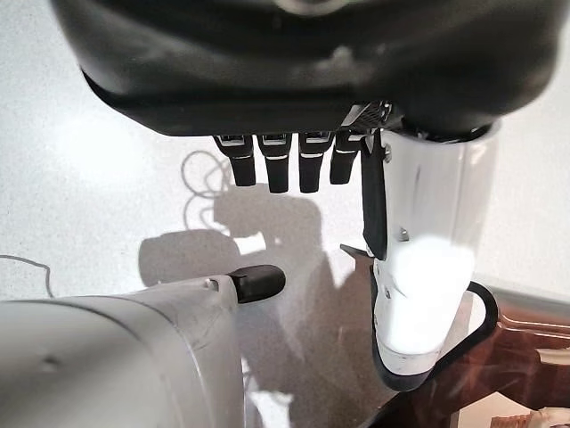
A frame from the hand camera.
sensor-to-spot at (18, 117) distance ... 0.522 m
the spot at (365, 332) camera range ... 0.616 m
depth to the spot at (152, 155) ... 0.567 m
